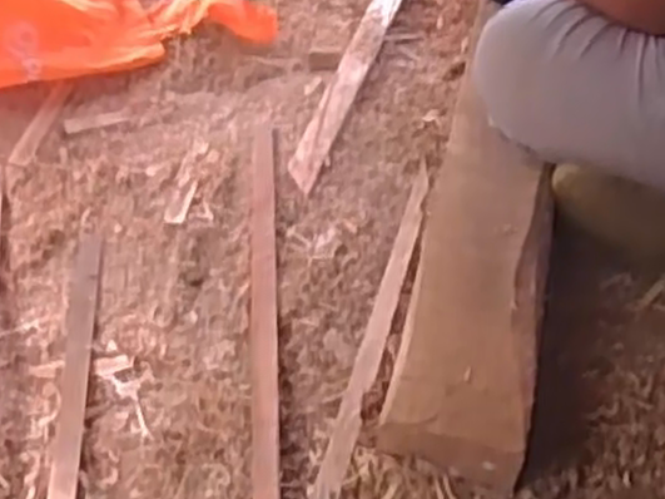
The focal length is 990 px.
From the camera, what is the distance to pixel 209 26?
52.05 inches

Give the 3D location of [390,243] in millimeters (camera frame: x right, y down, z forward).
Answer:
(60, -6, 1038)

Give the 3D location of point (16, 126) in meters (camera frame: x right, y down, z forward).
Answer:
(-0.385, -0.150, 1.190)

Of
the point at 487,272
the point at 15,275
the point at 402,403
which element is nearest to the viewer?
the point at 402,403

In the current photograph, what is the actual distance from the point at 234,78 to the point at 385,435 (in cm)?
60.1

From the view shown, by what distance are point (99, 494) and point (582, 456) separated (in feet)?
1.382

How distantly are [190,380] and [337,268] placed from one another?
0.192 m

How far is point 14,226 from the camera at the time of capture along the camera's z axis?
42.11 inches

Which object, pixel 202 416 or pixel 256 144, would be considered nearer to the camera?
pixel 202 416

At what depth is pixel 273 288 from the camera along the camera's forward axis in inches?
39.14

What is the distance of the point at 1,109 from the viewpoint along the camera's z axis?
120.5cm

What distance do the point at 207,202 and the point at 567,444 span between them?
0.463 meters

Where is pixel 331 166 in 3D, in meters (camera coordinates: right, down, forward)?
(-0.002, -0.095, 1.128)

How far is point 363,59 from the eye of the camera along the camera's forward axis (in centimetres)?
126.1

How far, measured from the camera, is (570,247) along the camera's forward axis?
3.330 feet

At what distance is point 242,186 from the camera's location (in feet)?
3.631

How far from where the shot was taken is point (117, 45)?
4.201ft

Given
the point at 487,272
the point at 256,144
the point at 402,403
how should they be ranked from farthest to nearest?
the point at 256,144
the point at 487,272
the point at 402,403

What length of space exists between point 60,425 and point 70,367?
6.5cm

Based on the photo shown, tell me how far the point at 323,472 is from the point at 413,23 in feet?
2.278

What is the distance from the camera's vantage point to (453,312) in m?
0.898

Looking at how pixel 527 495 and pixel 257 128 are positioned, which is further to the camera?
pixel 257 128

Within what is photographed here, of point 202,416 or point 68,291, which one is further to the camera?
point 68,291
